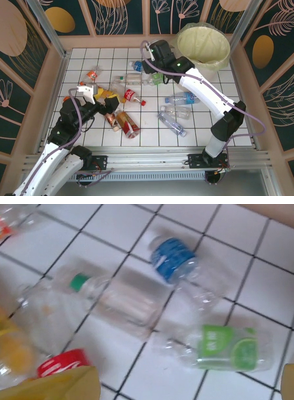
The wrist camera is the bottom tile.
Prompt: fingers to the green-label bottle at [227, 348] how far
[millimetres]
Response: 255 mm.

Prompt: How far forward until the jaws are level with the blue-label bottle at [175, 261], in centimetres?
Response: 28.7 cm.

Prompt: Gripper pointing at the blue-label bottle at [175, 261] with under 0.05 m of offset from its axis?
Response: No.

